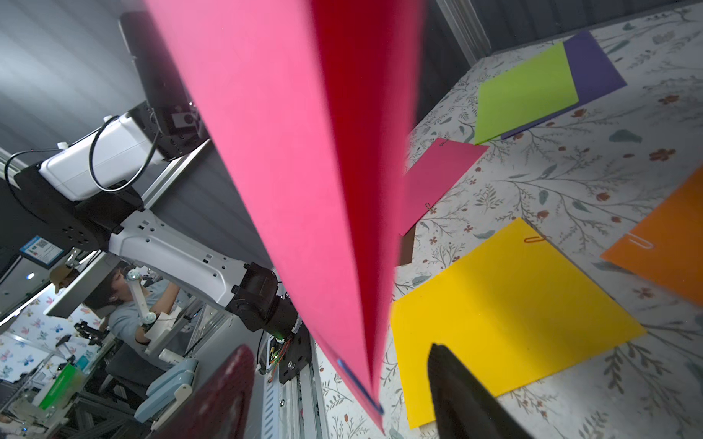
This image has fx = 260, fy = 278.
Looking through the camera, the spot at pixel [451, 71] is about 73 centimeters away.
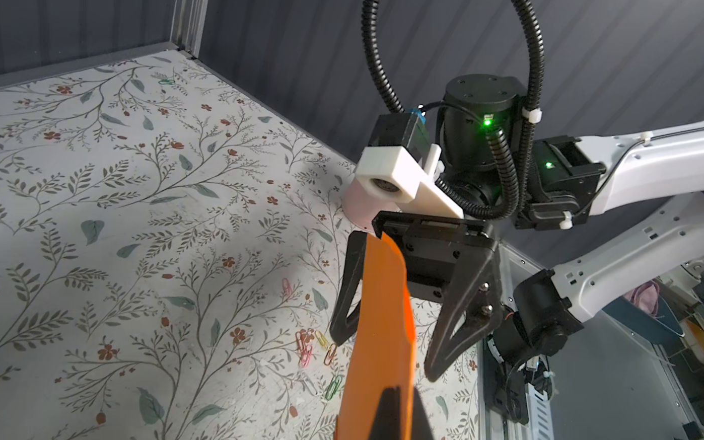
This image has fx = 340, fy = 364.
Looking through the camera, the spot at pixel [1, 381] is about 29 centimeters away.
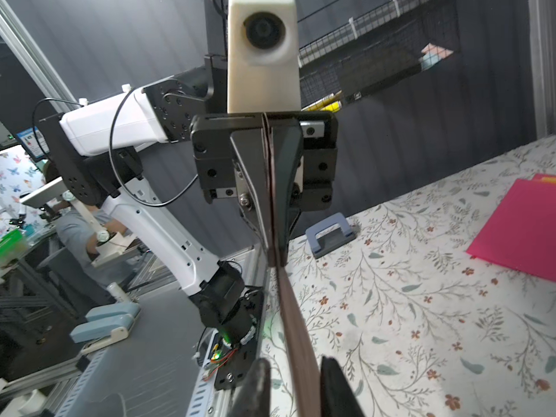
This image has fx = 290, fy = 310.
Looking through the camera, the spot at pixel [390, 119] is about 68 centimeters away.
